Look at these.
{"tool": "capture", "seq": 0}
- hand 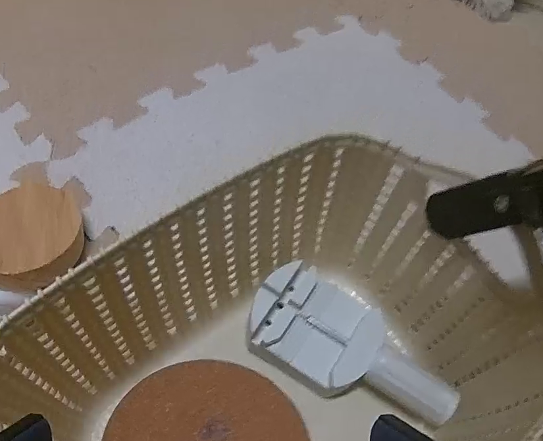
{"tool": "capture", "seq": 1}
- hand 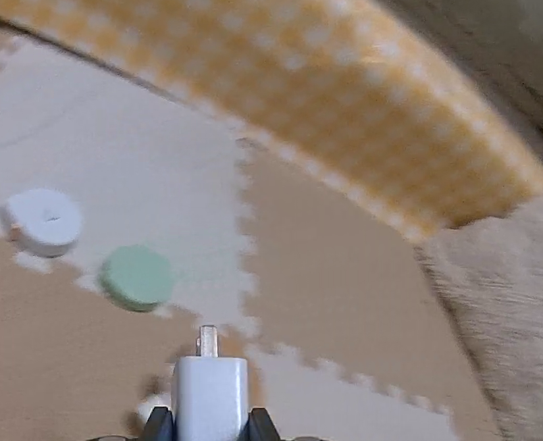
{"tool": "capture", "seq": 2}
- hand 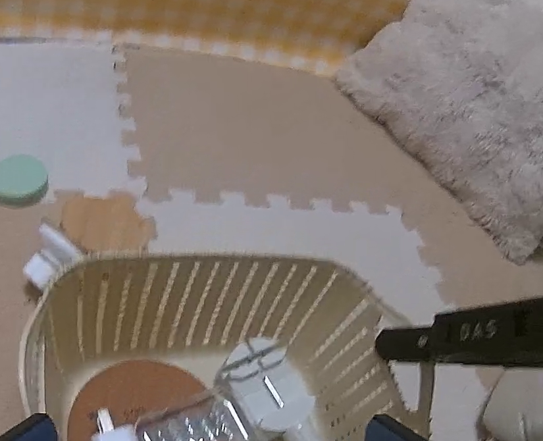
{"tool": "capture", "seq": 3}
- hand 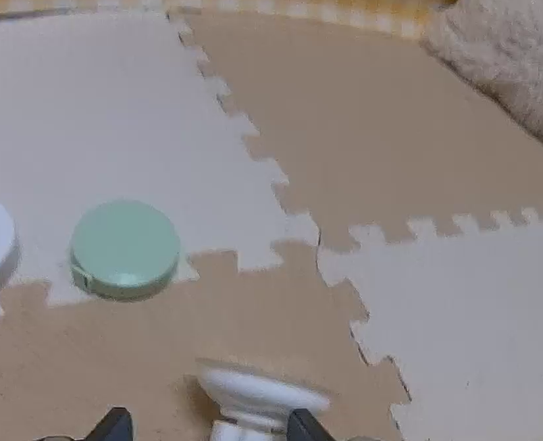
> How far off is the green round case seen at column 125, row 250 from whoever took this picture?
0.215 meters
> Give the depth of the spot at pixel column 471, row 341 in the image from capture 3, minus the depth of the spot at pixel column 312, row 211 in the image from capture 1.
-0.320 meters
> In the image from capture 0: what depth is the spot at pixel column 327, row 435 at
0.216 meters
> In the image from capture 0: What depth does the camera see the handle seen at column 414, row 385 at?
0.211 meters
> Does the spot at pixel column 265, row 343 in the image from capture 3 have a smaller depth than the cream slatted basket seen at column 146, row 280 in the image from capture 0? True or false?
False
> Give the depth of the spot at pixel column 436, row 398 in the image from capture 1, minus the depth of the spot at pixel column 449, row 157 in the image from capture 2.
-0.083 meters
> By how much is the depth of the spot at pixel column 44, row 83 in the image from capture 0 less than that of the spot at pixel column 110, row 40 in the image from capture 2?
0.248 meters
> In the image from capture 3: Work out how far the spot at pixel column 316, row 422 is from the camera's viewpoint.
0.134 meters
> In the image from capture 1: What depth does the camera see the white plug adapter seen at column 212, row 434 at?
0.129 meters
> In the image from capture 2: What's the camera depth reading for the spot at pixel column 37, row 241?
0.342 meters
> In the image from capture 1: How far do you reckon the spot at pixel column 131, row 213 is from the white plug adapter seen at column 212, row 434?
0.288 meters
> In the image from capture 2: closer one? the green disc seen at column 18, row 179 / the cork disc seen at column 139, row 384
The cork disc
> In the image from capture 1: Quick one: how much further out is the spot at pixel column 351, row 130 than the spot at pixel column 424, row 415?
0.115 meters
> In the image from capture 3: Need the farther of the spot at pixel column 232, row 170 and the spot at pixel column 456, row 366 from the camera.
The spot at pixel column 232, row 170
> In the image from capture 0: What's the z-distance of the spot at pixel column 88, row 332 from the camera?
0.176 meters
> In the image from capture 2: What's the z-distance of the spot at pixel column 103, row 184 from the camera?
0.408 meters
